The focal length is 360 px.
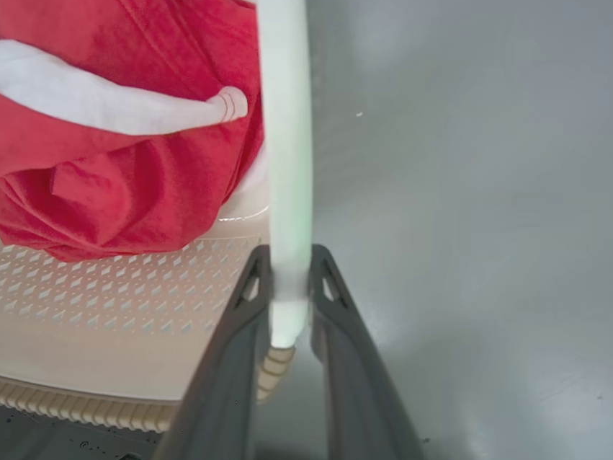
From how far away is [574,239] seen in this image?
0.848 ft

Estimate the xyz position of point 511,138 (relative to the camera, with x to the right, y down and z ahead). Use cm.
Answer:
(13.5, -6.0, 24.2)

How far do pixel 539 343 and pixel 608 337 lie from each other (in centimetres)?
4.9

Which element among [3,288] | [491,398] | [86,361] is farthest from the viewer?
[491,398]

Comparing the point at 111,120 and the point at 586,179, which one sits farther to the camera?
the point at 586,179

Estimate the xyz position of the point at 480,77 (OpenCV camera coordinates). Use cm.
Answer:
(11.1, -9.8, 23.4)

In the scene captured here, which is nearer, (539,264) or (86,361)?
(86,361)

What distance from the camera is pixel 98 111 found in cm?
18.6

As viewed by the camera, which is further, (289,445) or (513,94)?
(289,445)

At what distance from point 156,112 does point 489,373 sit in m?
0.33

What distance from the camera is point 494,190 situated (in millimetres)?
255

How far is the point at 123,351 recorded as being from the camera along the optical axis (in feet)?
0.61

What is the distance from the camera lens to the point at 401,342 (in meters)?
0.31

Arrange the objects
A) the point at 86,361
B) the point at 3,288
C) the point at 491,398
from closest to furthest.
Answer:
the point at 86,361 → the point at 3,288 → the point at 491,398

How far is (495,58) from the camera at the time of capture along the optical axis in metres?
0.23

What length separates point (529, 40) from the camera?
0.731 feet

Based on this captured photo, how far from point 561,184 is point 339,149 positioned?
15.1cm

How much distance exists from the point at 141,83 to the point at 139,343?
148 mm

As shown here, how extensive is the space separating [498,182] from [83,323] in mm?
287

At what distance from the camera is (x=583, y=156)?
239 mm

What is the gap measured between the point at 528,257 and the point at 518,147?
8.3cm

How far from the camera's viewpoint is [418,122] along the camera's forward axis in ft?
0.81

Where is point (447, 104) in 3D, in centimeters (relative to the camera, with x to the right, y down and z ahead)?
(9.3, -8.3, 24.1)
